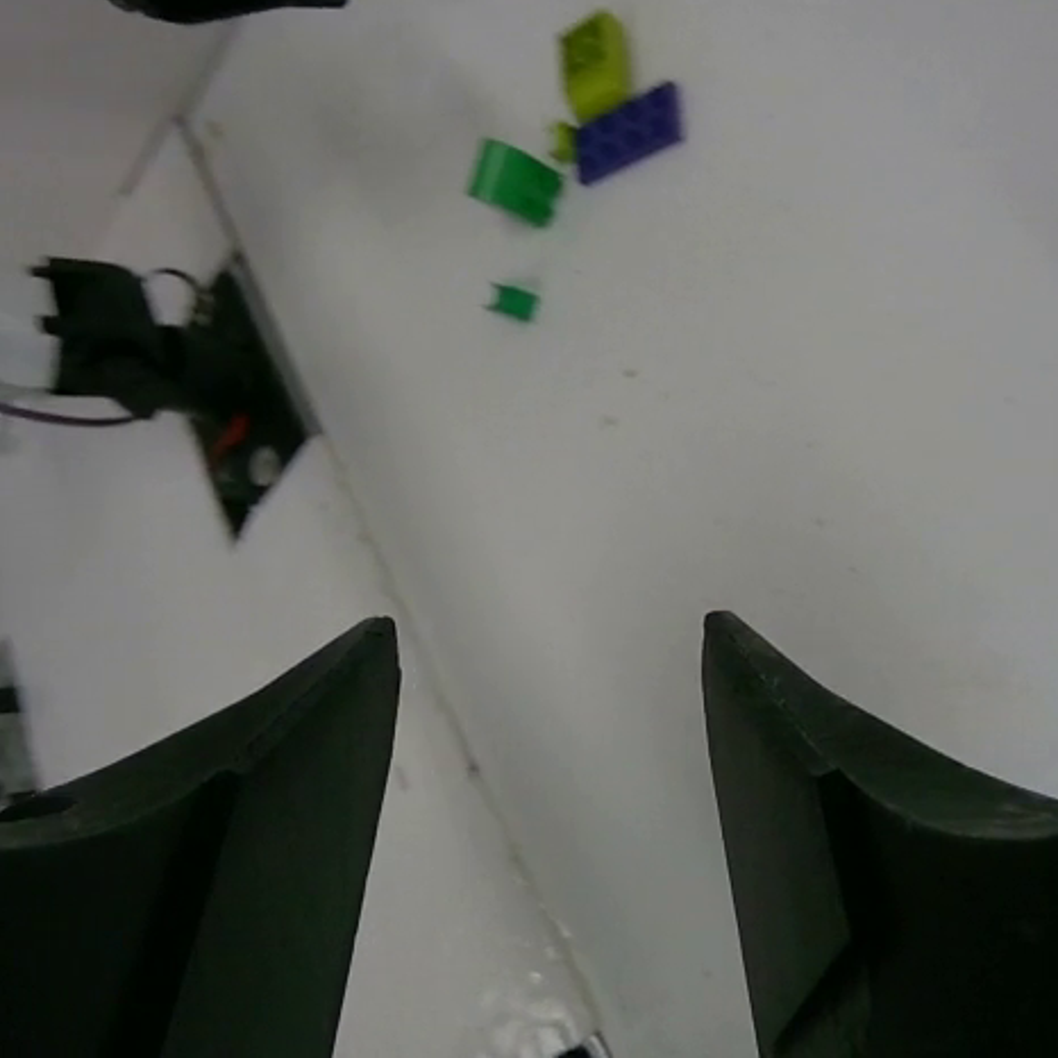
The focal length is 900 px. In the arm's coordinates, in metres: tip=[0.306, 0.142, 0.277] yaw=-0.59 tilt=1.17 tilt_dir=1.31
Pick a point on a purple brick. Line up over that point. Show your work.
Purple brick: pixel (645, 126)
Going straight down, the gripper lands at: (968, 660)
Gap right in the image ~ -0.127 m
Gap up in the image ~ 0.271 m
Image right, in the arm's axes = (cos(yaw), sin(yaw)) = (cos(-0.59), sin(-0.59)) = (0.831, -0.556)
Image up, in the arm's axes = (-sin(yaw), cos(yaw)) = (0.556, 0.831)
Move = gap right * image right + gap up * image up = -0.127 * (0.831, -0.556) + 0.271 * (0.556, 0.831) = (0.045, 0.296) m
New position = tip + move = (0.306, 0.142) + (0.045, 0.296) = (0.351, 0.438) m
Length of the move = sqrt(0.045**2 + 0.296**2) = 0.299 m
Lined up to begin with (within 0.02 m)? 0.299 >= 0.02, so no
